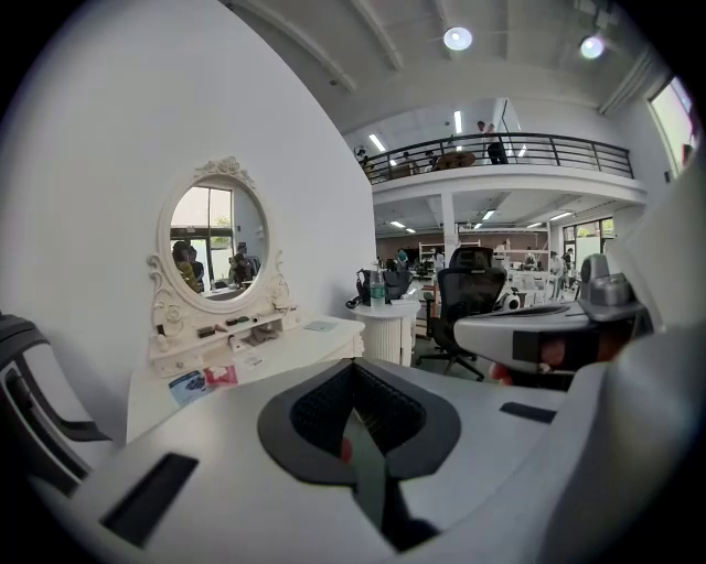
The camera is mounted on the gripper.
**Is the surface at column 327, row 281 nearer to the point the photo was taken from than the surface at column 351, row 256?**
yes

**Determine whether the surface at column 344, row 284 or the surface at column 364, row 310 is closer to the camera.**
the surface at column 364, row 310

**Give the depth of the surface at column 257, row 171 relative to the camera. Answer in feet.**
~2 feet

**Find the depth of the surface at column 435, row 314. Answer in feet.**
~5 feet

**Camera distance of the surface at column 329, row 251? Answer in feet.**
~4 feet

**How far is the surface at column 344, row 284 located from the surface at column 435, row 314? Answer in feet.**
~3 feet

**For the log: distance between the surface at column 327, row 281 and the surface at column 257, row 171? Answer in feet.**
~3 feet

